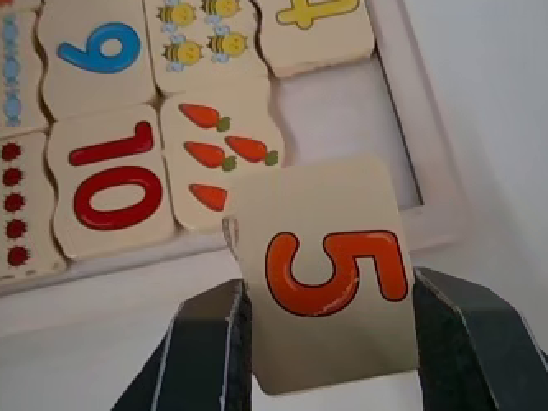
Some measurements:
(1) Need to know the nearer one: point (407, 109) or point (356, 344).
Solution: That's point (356, 344).
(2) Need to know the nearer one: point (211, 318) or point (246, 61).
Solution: That's point (211, 318).
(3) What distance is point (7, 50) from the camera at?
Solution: That's 16.9 centimetres.
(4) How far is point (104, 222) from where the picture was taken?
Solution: The camera is 15.0 centimetres from point (104, 222).
